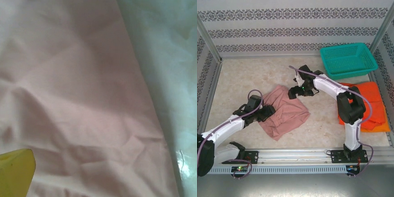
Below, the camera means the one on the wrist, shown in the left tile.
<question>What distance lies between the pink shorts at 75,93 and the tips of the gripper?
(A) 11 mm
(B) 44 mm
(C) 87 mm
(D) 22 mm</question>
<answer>C</answer>
